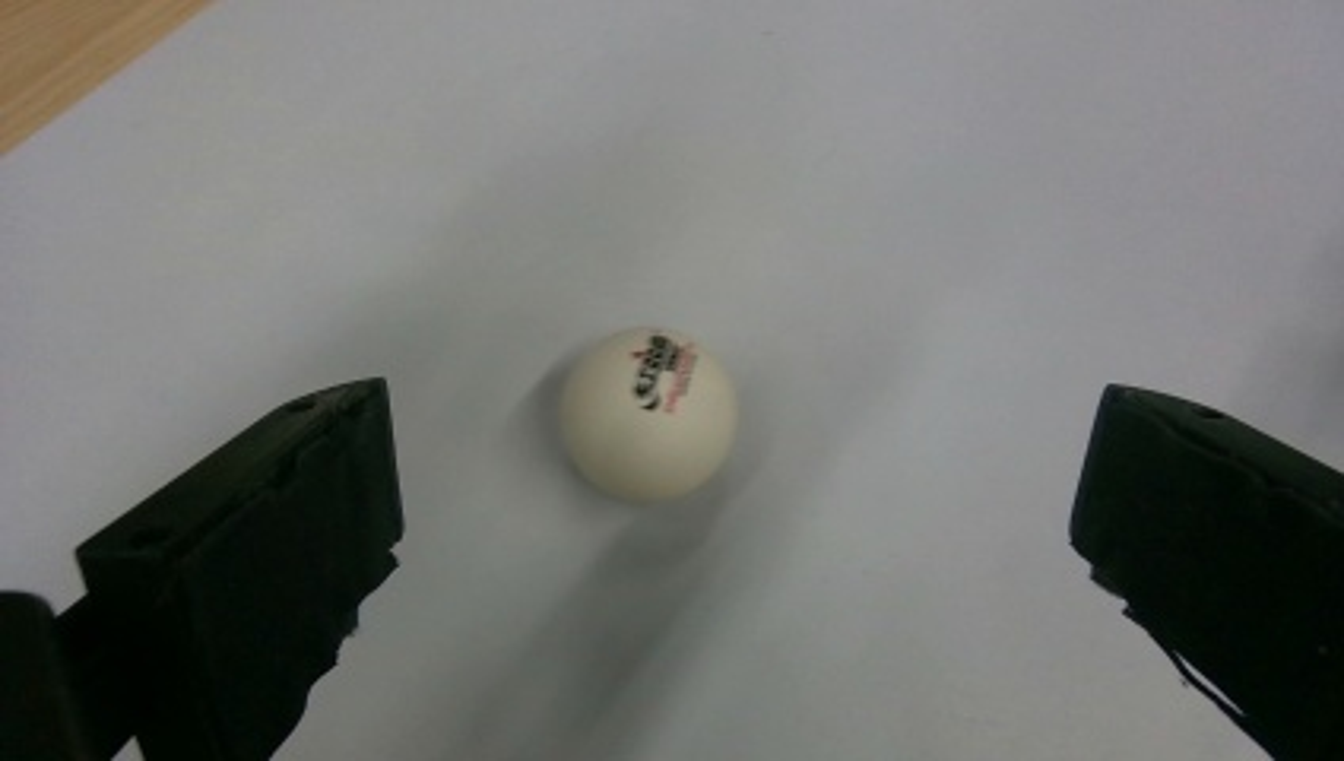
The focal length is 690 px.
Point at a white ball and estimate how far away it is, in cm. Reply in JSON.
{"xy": [651, 416], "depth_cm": 14.0}
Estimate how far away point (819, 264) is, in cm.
19.6
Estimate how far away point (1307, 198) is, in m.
0.214
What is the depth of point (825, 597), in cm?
17.1
